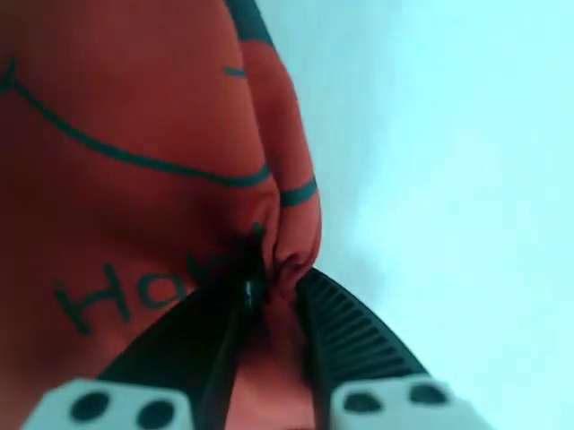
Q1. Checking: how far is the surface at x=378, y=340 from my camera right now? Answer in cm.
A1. Approx. 9.4 centimetres

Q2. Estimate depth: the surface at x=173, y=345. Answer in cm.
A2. Approx. 9.2 centimetres

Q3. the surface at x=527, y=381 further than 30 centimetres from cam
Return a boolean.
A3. False

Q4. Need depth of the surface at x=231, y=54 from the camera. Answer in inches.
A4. Approx. 4.0 inches

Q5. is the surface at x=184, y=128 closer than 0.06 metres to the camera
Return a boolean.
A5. False

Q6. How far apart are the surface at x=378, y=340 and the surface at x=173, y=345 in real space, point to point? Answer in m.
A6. Approx. 0.047 metres

